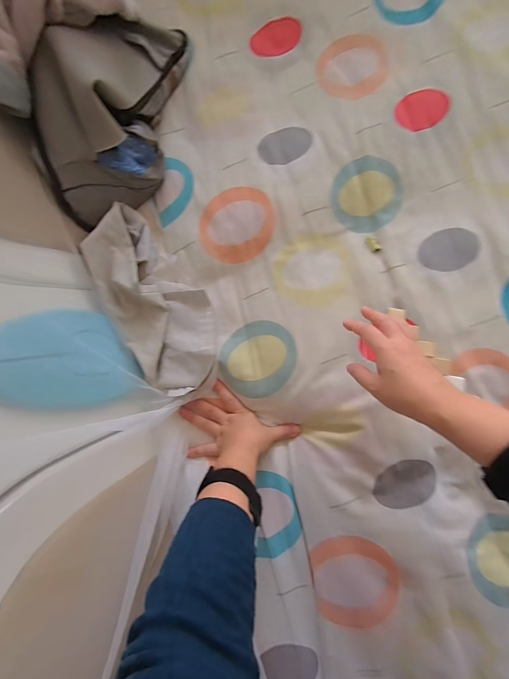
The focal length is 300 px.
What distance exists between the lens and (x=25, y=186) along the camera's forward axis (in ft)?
1.325

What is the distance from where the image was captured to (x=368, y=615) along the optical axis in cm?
39.0

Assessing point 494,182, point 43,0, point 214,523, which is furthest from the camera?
point 494,182

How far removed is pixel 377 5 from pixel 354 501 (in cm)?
81.4

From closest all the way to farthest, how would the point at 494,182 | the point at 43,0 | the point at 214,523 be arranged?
the point at 214,523 < the point at 43,0 < the point at 494,182

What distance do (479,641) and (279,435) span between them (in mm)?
362

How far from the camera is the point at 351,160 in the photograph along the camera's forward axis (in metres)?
0.479

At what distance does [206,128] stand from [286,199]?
0.190m

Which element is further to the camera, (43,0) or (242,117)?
(242,117)

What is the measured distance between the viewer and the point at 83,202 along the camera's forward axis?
17.67 inches

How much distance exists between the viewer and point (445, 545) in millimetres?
400

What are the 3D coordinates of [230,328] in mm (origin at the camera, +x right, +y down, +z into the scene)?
(-39, -18, 473)

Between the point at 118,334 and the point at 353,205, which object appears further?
the point at 353,205

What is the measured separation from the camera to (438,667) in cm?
37.6

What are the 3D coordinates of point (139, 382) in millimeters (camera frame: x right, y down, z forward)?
(-169, 64, 434)

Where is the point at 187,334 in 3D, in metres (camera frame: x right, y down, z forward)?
(-0.104, -0.007, 0.458)

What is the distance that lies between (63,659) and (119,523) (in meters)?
0.115

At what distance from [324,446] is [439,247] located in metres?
0.356

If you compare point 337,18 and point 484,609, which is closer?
point 484,609

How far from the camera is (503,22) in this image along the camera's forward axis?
479mm

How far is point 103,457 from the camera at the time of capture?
0.388m

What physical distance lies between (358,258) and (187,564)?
44.7cm

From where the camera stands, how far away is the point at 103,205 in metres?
0.465
